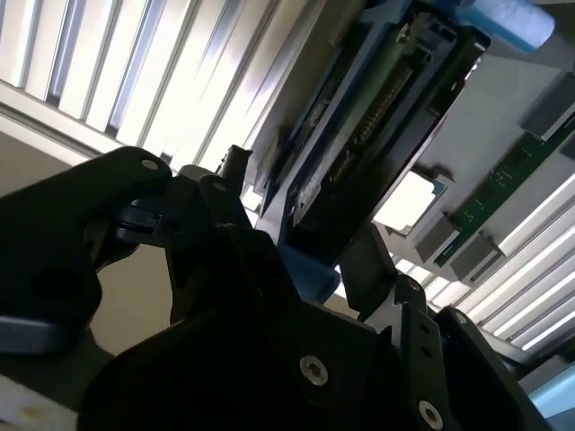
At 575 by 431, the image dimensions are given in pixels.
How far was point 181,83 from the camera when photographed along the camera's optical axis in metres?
0.232

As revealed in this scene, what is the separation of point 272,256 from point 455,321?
0.063 m

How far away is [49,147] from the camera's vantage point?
26.1 centimetres

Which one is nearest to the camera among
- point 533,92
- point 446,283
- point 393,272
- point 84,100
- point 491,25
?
point 491,25

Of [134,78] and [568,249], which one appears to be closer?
[134,78]

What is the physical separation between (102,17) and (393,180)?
21.5cm

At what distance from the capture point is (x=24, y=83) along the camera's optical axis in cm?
23.9

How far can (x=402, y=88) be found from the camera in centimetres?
8.1

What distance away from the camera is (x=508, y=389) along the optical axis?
8.8 cm

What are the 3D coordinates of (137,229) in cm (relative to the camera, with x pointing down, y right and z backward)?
(0.4, -4.0, -9.7)

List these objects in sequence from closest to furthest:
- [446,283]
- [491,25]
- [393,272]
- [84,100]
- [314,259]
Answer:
[491,25] → [314,259] → [393,272] → [84,100] → [446,283]

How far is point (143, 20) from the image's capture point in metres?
0.213

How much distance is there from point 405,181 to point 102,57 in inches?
8.41

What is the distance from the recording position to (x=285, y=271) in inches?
3.46

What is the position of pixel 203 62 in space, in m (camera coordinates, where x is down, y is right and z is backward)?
(-0.096, -0.052, -0.224)

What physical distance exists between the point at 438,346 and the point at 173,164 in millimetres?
222

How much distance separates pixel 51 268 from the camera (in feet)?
0.204

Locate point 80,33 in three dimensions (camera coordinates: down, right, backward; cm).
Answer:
(-11.2, -12.8, -21.9)

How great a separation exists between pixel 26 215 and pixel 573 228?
0.340 meters

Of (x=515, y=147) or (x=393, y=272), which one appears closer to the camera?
(x=393, y=272)

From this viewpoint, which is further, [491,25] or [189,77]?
[189,77]

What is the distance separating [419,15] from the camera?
0.080 meters
